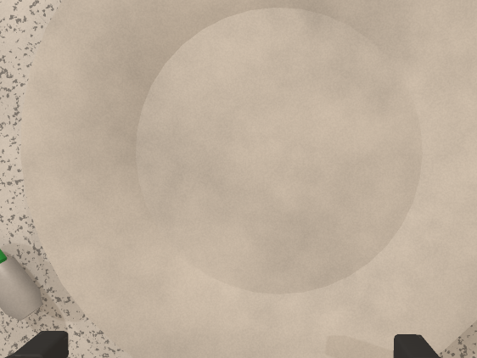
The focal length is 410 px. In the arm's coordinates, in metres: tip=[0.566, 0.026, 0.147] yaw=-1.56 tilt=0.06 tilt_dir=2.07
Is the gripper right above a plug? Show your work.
Plug: at (6, 281)
Going straight down, the gripper lands at: (250, 278)
Offset right in the picture ≈ -0.117 m
Offset up in the picture ≈ -0.001 m
Picture right, in the arm's axes = (cos(yaw), sin(yaw)) = (cos(-1.56), sin(-1.56)) = (0.011, -1.000)
Picture up, in the arm's axes = (-sin(yaw), cos(yaw)) = (1.000, 0.011)
Move = offset right * picture right + offset up * picture up = -0.117 * (0.011, -1.000) + (-0.001) * (1.000, 0.011) = (-0.002, 0.117) m
New position = tip + move = (0.566, 0.026) + (-0.002, 0.117) = (0.564, 0.143) m
Length of the move = sqrt((-0.002)^2 + 0.117^2) = 0.117 m
Lined up (within 0.02 m)? 0.117 >= 0.02, so no
